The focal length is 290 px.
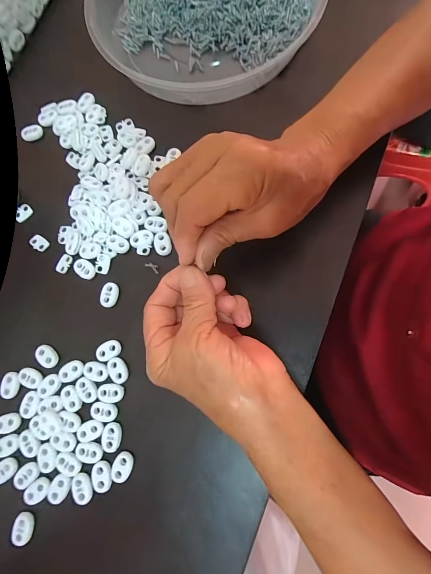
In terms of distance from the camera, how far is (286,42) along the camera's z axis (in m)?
0.29

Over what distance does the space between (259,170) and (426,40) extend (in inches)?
6.50

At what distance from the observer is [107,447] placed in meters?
0.24

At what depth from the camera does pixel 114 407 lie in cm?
24.8

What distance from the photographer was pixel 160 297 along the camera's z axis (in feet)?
0.69

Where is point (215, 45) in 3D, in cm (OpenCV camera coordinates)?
(0.0, -25.4, 30.7)

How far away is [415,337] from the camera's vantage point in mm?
229

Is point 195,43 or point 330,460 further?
point 195,43

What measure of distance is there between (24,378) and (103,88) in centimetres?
38.6

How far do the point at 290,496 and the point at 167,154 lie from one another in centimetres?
29.2

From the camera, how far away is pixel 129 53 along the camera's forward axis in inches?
12.55

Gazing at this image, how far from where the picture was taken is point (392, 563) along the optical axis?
0.17 m

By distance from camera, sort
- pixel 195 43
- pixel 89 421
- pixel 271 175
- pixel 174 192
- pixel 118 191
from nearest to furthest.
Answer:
pixel 271 175 → pixel 174 192 → pixel 89 421 → pixel 118 191 → pixel 195 43

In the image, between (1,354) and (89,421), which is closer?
(89,421)

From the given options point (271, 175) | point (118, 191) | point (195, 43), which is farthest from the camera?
point (195, 43)

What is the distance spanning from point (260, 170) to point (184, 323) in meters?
0.10

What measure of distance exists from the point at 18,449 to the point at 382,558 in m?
0.28

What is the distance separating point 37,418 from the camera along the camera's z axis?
0.25 meters

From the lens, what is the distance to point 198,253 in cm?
19.3

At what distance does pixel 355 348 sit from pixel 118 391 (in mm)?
231

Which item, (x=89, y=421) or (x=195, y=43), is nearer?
(x=89, y=421)

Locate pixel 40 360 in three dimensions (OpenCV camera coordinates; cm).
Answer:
(-15.5, 6.5, 26.0)

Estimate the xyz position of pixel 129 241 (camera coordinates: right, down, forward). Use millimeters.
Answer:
(-80, -43, 275)
